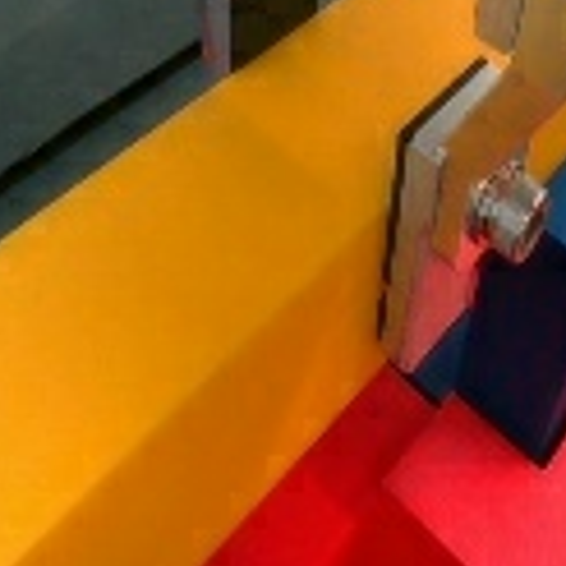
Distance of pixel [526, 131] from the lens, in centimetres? Approximately 11.1 cm.
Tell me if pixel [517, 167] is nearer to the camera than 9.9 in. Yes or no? Yes.
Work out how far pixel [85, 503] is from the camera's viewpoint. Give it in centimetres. Somewhere near 8.7 cm.
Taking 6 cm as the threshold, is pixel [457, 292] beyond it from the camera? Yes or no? Yes.
